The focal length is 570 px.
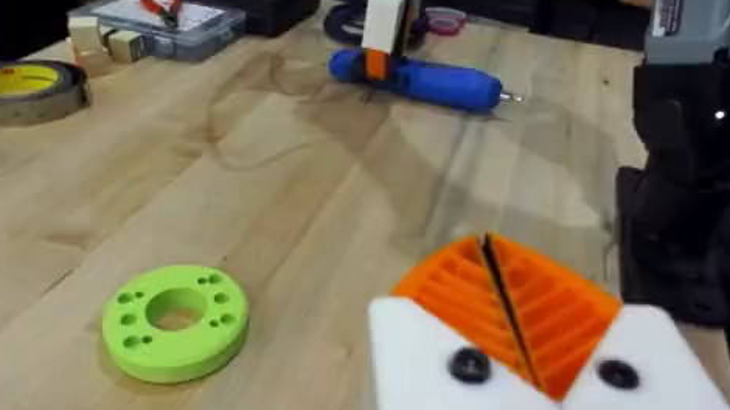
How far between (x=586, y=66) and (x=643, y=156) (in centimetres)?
25.2

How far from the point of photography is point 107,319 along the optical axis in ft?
1.109

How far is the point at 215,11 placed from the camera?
2.516 ft

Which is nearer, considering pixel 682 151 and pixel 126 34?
pixel 682 151

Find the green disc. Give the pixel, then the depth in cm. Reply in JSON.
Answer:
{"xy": [176, 322], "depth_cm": 36.4}

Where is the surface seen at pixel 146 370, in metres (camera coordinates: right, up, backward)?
(-0.126, -0.095, -0.318)

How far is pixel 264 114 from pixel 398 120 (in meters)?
0.147

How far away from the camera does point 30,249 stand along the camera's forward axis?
0.412 m

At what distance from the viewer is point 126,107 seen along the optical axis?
0.604 m

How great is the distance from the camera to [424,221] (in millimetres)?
482

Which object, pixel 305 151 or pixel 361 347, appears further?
pixel 305 151

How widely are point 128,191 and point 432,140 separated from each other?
30.4 centimetres

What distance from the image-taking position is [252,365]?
34.3 cm

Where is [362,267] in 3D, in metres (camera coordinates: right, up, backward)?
(-0.002, -0.048, -0.427)

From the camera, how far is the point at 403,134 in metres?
0.608

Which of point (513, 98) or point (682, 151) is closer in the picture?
point (682, 151)

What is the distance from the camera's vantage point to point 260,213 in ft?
1.545

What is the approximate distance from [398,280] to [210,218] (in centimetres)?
16.4
